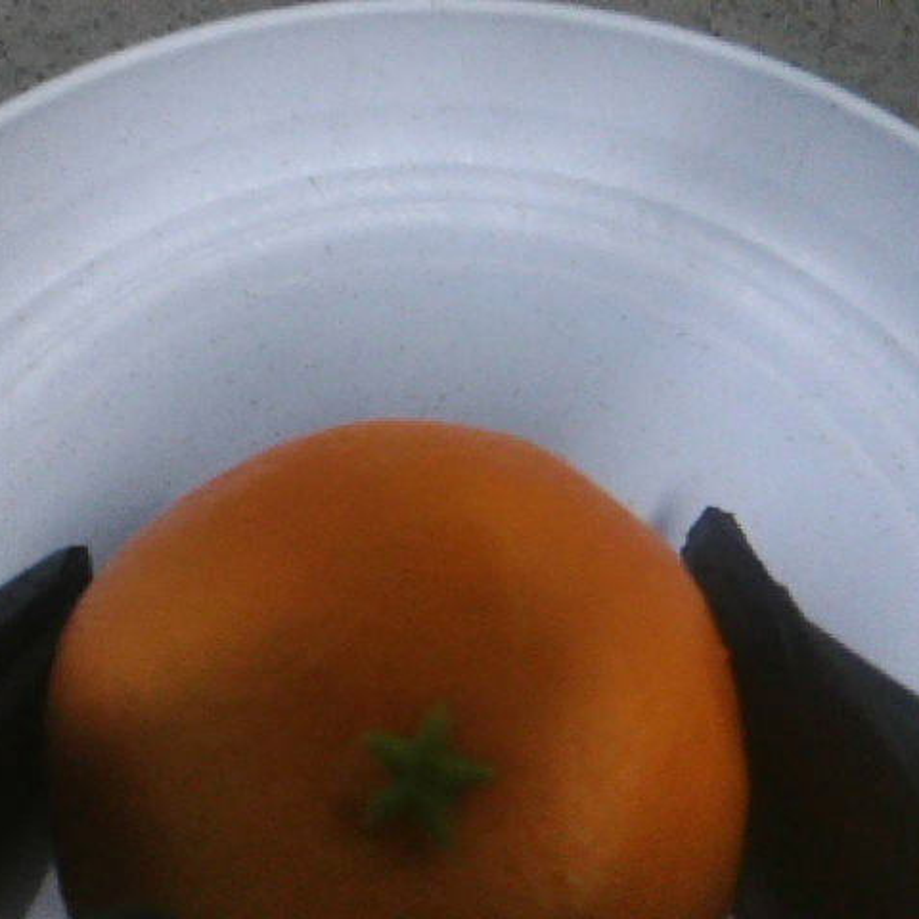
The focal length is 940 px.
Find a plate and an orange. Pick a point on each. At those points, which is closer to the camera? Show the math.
Plate: pixel (651, 253), depth ≈ 15.5 cm
Orange: pixel (383, 582), depth ≈ 7.9 cm
Compare the depths: 7.9 < 15.5
Answer: orange
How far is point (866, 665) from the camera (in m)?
0.083
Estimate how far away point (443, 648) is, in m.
0.076
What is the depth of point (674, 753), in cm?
7.8
